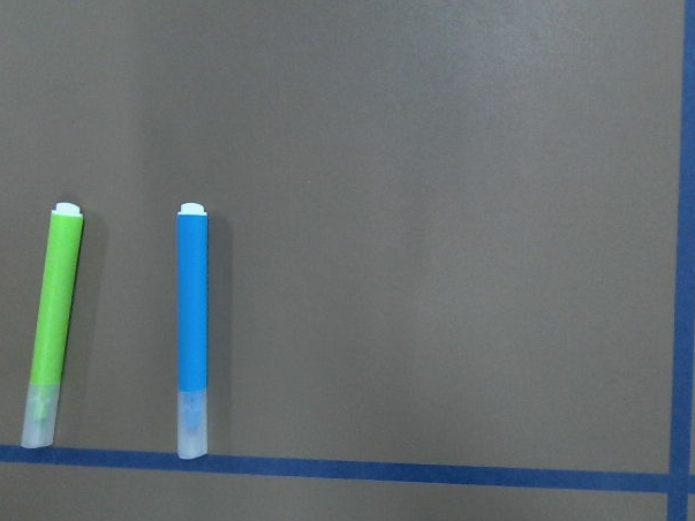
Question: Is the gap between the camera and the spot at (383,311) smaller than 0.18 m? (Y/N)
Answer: N

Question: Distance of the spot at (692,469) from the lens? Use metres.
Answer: 0.270 m

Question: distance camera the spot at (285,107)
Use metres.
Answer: 0.284 m

